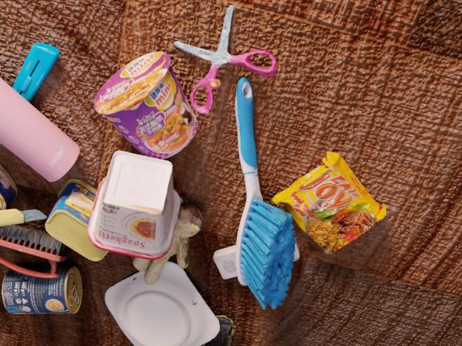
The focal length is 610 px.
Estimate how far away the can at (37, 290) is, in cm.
99.2
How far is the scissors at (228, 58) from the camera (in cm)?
74.9
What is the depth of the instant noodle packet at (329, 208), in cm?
84.3
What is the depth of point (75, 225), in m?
0.862
